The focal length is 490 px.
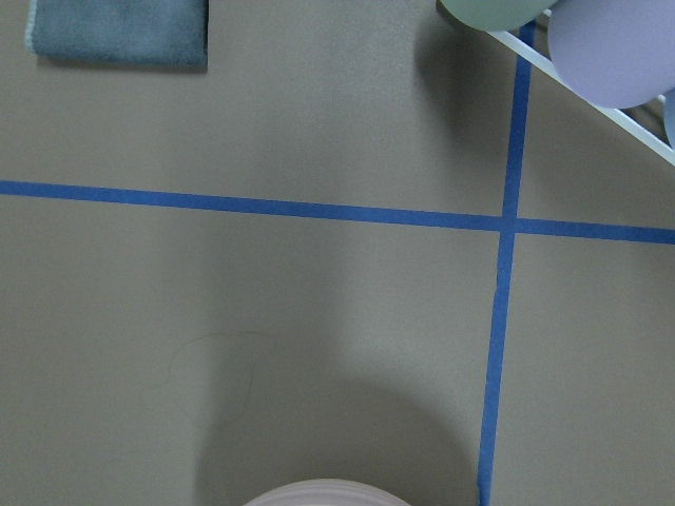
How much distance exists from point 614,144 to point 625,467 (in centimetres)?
21.7

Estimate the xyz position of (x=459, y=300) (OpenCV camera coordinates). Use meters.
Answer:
(0.082, 0.034, 0.333)

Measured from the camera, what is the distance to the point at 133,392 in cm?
35.1

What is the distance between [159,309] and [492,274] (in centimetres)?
23.3

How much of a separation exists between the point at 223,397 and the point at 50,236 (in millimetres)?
170

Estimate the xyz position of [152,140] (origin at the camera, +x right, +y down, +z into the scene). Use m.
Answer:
(-0.131, -0.078, 0.343)

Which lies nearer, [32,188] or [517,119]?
[517,119]

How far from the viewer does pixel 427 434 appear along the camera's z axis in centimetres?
33.7

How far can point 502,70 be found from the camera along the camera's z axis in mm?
325

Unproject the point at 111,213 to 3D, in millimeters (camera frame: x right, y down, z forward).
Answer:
(-162, -27, 347)

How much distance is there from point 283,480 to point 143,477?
10.2 cm

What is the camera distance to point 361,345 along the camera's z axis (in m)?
0.338

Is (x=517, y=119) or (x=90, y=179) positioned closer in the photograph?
(x=517, y=119)

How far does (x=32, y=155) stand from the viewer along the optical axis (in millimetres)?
350

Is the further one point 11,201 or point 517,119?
point 11,201

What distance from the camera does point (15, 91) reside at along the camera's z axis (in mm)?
349

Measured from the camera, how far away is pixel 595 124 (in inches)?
12.68

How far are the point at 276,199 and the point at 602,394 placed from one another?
0.258 m

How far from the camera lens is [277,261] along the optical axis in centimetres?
34.1

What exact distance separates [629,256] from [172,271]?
12.28 inches

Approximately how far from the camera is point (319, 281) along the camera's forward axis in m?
0.339
